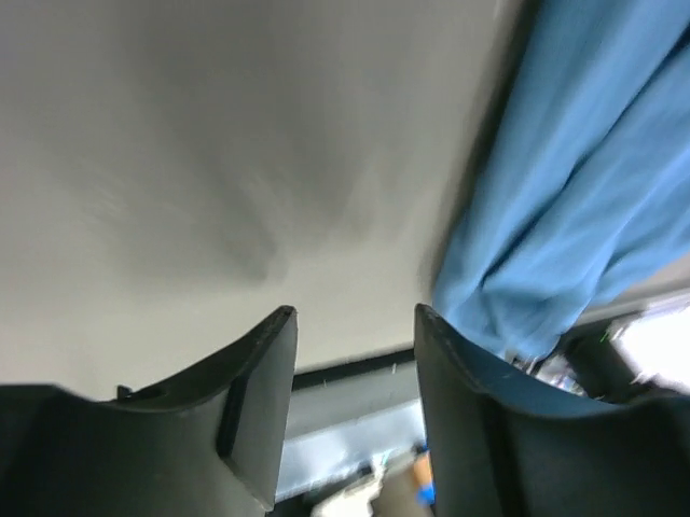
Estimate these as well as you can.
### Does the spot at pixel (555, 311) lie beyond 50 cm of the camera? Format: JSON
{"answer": false}

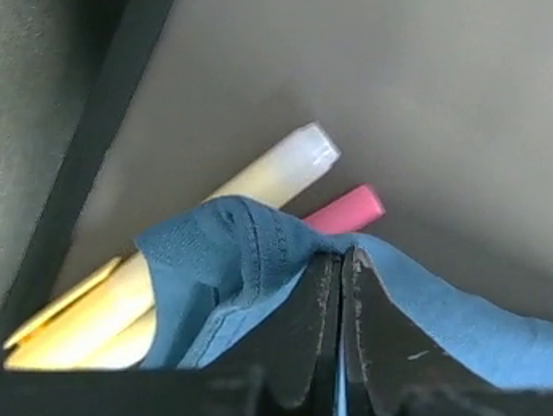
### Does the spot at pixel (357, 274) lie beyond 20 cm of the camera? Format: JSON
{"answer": false}

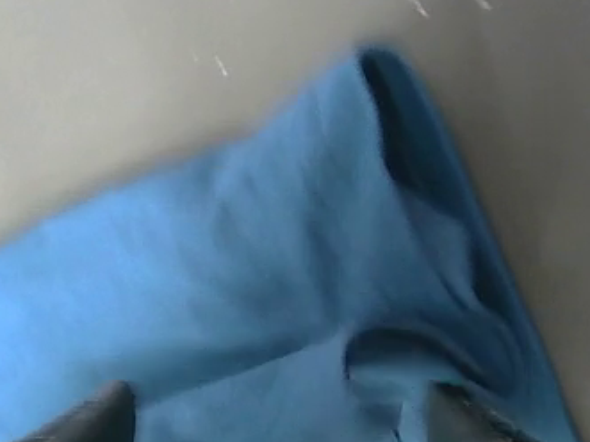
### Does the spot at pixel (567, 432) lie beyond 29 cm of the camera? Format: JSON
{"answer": false}

